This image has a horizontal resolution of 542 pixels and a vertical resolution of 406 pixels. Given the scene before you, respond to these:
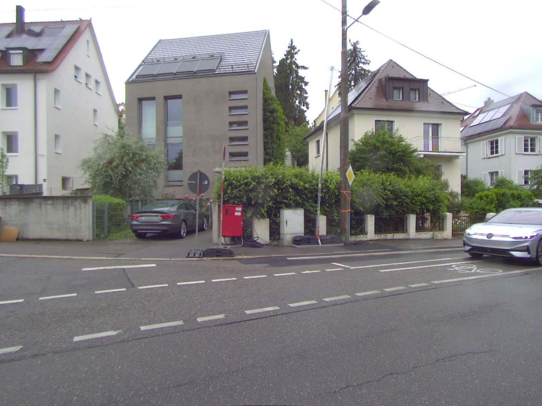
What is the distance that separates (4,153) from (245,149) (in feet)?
53.8

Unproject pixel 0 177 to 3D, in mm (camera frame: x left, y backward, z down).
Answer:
(15923, -19337, -1459)

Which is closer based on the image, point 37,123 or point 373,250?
point 373,250

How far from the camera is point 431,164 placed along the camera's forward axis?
77.4 ft

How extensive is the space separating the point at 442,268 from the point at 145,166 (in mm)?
12222

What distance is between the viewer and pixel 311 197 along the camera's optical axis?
12346mm

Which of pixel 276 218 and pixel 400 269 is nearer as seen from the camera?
pixel 400 269

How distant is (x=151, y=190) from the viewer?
15442 mm

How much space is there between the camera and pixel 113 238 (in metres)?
11.6

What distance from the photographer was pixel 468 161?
1420 inches

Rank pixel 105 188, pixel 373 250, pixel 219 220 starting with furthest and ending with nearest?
pixel 105 188 → pixel 373 250 → pixel 219 220

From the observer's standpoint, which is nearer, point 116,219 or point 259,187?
point 259,187

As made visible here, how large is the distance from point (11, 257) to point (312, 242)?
833 centimetres

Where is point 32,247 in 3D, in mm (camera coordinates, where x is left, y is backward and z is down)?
(6720, -9236, 1195)

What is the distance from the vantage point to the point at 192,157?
18.8 m

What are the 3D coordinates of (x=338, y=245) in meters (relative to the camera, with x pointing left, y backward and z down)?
(-2.24, -11.17, 1.36)

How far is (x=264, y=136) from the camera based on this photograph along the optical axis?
20918mm

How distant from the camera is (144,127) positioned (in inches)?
768

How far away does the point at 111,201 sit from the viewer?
12.8 m

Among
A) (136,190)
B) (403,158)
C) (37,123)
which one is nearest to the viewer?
(136,190)

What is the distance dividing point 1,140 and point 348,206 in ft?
75.3

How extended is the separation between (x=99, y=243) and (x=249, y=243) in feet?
15.6

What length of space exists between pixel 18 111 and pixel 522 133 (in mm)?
41711
